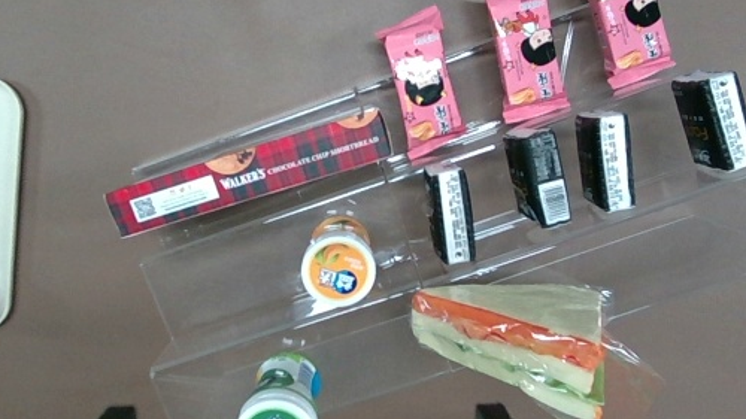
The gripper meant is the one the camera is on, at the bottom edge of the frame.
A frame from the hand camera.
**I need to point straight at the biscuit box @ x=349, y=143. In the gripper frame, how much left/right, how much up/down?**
right by 0.009 metres, up by 0.068 metres

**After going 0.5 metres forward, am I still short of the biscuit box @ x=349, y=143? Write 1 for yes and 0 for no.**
0

